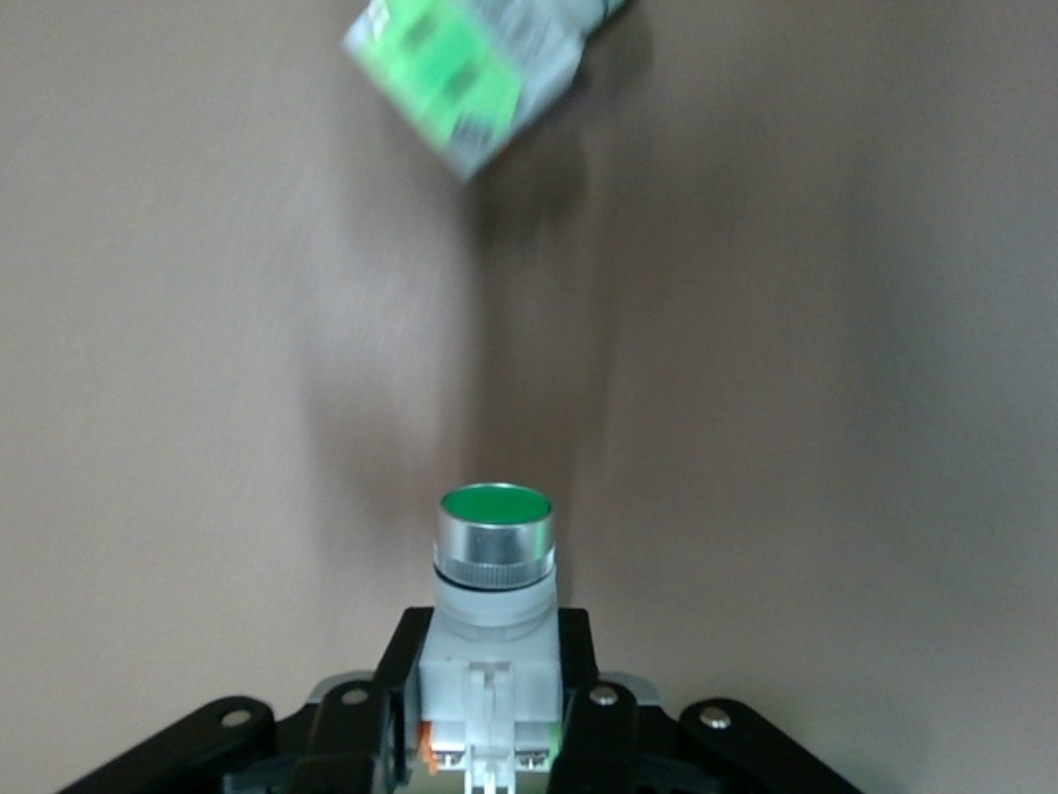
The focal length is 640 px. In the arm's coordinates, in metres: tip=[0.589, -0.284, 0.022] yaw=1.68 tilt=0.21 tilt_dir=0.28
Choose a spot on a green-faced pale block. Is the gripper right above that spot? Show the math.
Green-faced pale block: at (471, 75)
Going straight down, the gripper lands at: (493, 646)
Error right in the image ≈ 0.001 m
Error up in the image ≈ 0.133 m
Image right, in the arm's axes = (cos(yaw), sin(yaw)) = (cos(1.68), sin(1.68)) = (-0.109, 0.994)
Image up, in the arm's axes = (-sin(yaw), cos(yaw)) = (-0.994, -0.109)
Move = error right × image right + error up × image up = 0.001 × (-0.109, 0.994) + 0.133 × (-0.994, -0.109) = (-0.132, -0.014) m
Target = tip + move = (0.589, -0.284) + (-0.132, -0.014) = (0.457, -0.298) m
Distance to move = √((-0.132)² + (-0.014)²) = 0.133 m
Lined up (within 0.02 m)? 0.133 ≥ 0.02, so no
